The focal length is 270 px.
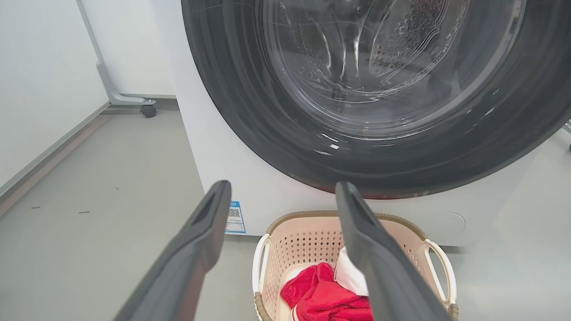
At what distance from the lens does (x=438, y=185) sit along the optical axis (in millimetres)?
380

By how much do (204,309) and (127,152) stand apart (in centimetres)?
65.5

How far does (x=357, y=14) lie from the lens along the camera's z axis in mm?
348

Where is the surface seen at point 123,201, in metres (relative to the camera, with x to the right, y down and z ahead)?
(-0.443, 0.114, 0.736)

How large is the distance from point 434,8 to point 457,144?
0.183 metres

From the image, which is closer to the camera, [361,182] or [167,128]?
[361,182]

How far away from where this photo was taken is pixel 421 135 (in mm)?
370

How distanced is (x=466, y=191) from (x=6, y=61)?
1.111 meters

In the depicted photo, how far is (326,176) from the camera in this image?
16.36 inches

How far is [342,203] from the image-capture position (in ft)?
0.311

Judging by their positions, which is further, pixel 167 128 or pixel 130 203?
pixel 167 128

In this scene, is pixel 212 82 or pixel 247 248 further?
pixel 247 248

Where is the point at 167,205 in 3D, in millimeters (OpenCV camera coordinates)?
(-315, 121, 722)

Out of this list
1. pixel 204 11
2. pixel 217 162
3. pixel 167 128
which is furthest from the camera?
pixel 167 128

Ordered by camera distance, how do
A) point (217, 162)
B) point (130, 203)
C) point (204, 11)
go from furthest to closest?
1. point (130, 203)
2. point (217, 162)
3. point (204, 11)

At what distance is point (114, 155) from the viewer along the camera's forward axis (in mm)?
909

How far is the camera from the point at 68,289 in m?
0.540

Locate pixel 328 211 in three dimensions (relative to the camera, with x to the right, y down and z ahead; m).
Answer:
(0.081, 0.097, 0.502)

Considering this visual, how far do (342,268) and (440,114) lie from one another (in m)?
0.279

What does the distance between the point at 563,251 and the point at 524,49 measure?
1.886ft

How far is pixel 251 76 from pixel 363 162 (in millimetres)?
205

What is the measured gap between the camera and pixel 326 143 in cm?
40.0

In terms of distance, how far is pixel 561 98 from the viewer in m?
0.272
